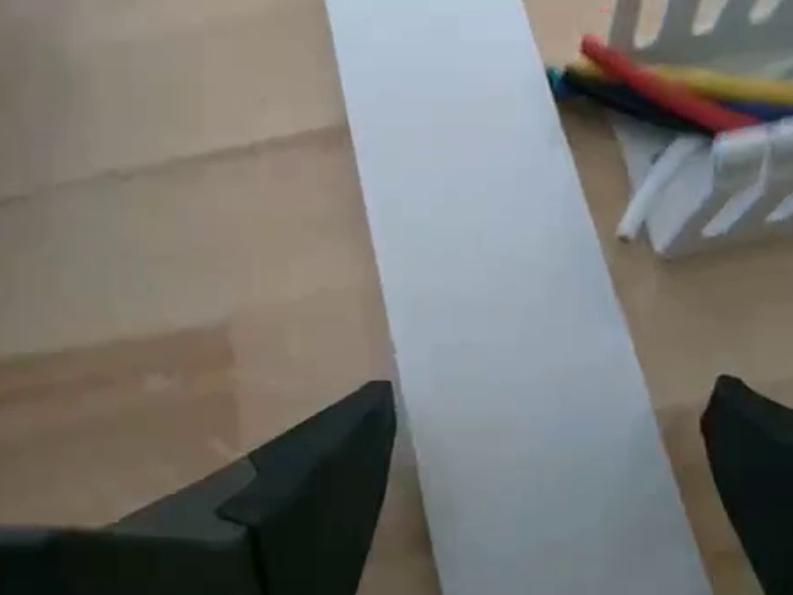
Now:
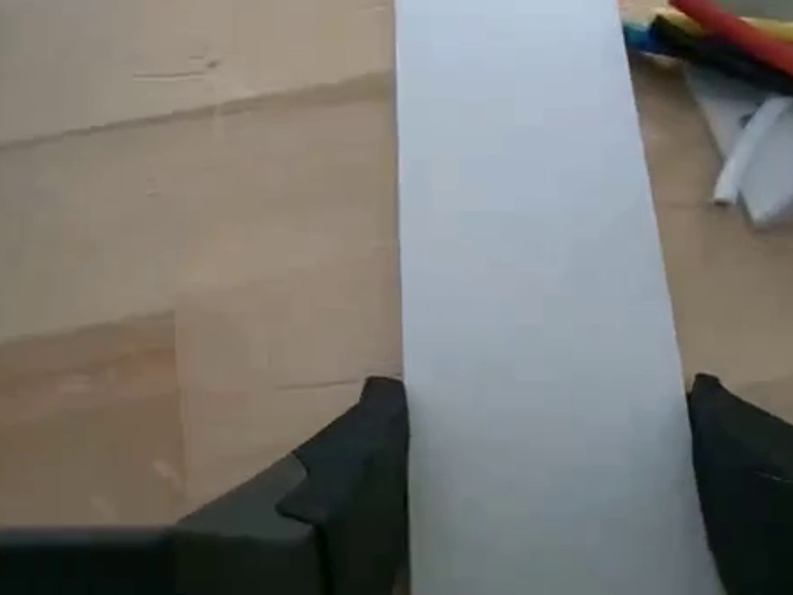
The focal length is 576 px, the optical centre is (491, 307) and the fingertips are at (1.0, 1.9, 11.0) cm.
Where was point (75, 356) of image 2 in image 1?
[149, 358]
